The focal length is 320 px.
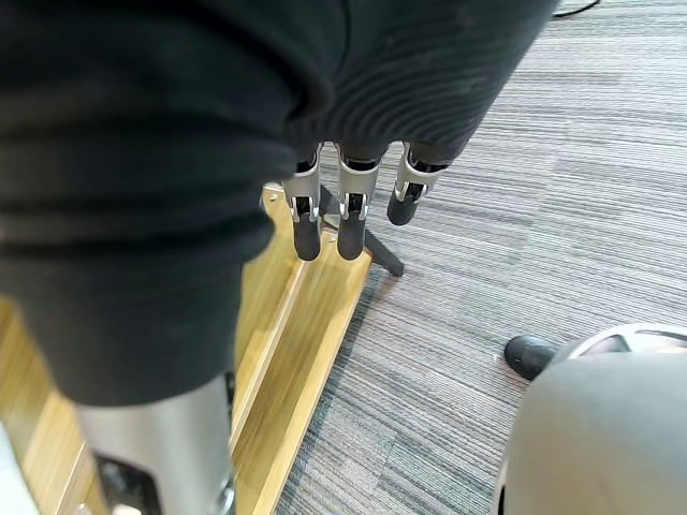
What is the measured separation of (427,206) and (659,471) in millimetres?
555

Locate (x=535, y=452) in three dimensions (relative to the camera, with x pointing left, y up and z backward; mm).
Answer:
(-93, -85, -149)

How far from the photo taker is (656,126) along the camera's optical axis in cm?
47.9

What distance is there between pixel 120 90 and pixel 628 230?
0.626m

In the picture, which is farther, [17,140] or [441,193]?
[441,193]

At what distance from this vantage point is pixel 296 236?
0.544 feet

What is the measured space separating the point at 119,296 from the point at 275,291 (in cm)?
36.2

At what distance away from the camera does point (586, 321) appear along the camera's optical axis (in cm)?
46.7

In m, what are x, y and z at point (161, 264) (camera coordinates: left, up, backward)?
(0.024, 0.001, -0.046)

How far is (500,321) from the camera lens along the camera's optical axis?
1.705 feet

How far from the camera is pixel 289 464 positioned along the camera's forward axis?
534 millimetres

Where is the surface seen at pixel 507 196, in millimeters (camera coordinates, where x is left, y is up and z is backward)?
(-297, 125, -558)

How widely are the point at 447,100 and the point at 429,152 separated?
0.145 feet

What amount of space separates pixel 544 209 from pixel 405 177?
19.34 inches

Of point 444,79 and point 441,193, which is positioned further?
point 441,193

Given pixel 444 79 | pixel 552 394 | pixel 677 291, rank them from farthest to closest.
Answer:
1. pixel 677 291
2. pixel 552 394
3. pixel 444 79

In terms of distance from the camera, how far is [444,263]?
0.581 m

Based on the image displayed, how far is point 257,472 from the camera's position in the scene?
0.540 m

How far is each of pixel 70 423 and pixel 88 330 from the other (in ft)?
1.068

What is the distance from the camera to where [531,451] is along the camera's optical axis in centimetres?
15.2

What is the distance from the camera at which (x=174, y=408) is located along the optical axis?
0.053 metres

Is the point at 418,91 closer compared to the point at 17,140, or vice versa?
the point at 17,140

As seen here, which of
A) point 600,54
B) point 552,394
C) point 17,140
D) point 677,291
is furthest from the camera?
point 600,54
